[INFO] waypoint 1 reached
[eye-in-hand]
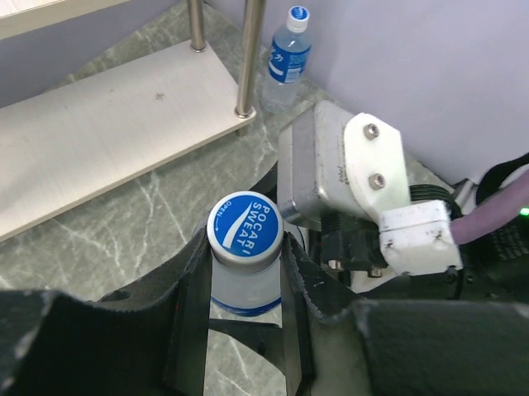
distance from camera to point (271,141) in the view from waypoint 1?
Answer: It's about 61.5 cm away.
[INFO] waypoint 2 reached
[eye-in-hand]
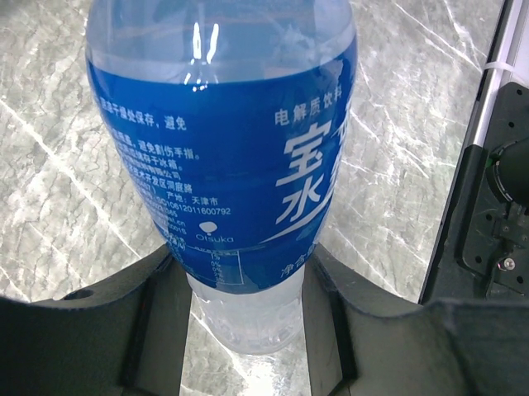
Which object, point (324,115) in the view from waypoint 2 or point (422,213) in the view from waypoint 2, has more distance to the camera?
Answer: Point (422,213) in the view from waypoint 2 is further away.
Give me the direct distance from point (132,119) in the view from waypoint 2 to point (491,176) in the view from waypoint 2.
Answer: Looks like 32.3 cm.
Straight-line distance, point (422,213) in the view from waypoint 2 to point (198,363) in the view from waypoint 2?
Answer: Around 22.0 cm.
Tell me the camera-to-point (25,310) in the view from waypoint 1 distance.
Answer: Its depth is about 3.3 cm.
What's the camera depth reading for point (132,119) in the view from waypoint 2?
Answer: Roughly 5.7 cm from the viewpoint.
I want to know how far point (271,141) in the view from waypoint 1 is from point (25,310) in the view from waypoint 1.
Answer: It comes to 59.7 cm.
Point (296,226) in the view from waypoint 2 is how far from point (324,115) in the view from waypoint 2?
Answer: 3.1 cm
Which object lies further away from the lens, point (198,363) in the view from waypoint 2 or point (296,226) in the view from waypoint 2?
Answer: Point (198,363) in the view from waypoint 2.
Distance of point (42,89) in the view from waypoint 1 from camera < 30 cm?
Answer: No
